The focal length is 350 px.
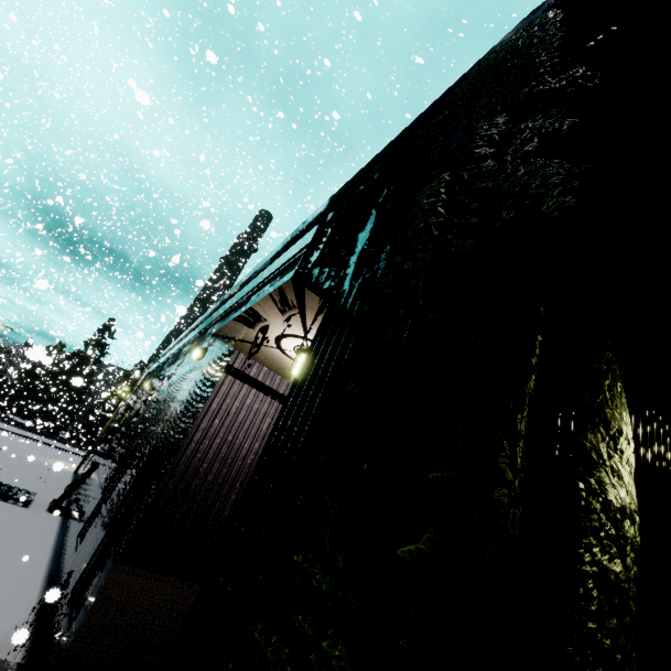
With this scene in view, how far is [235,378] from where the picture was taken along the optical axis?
6.15 metres

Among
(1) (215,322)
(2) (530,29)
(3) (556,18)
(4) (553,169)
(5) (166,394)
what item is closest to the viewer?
(4) (553,169)

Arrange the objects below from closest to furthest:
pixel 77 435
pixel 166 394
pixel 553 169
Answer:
pixel 553 169
pixel 166 394
pixel 77 435

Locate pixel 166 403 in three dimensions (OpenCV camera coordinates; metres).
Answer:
(-4.36, 1.76, 9.12)

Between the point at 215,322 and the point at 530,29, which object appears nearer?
the point at 530,29

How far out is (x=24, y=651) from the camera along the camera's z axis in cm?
524

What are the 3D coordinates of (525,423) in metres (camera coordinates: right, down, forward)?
(0.78, 0.37, 1.45)

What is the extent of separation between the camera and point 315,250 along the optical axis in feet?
18.6

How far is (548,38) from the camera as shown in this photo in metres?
2.62

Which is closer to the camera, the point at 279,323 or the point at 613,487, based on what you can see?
the point at 613,487

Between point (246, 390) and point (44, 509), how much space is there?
12.4 m

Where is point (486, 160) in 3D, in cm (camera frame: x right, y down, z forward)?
(94, -109, 220)

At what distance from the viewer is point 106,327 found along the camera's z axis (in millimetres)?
59589

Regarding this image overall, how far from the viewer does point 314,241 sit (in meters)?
5.65

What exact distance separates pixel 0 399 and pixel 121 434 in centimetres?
4242

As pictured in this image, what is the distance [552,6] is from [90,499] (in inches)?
550

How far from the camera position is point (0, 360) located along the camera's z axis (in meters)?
53.7

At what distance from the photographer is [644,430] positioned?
2.98m

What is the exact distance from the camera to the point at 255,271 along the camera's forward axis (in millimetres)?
8967

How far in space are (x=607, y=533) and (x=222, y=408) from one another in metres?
5.29

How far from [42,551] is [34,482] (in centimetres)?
1003

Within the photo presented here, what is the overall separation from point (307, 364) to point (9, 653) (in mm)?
6015

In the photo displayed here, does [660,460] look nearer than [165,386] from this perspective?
Yes
